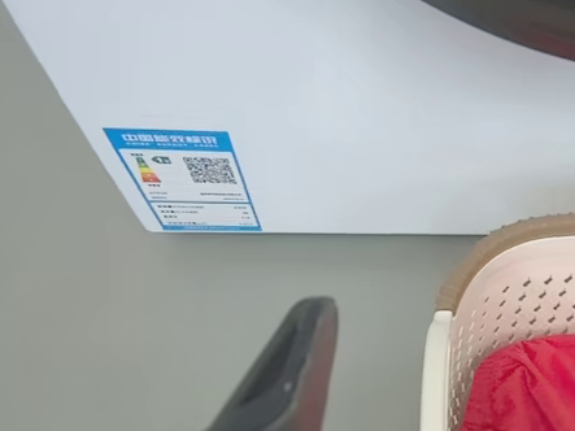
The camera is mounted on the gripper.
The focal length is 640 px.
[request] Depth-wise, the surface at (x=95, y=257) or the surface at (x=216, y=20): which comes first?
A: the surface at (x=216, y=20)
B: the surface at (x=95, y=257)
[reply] A
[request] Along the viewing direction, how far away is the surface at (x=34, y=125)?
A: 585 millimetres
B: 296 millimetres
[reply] A
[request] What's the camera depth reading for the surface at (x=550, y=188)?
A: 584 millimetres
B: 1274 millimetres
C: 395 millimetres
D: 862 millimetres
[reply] C
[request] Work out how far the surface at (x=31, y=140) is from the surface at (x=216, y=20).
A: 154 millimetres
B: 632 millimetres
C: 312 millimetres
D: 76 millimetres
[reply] C
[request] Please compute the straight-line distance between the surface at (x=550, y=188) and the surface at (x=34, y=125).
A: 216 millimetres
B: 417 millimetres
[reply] B
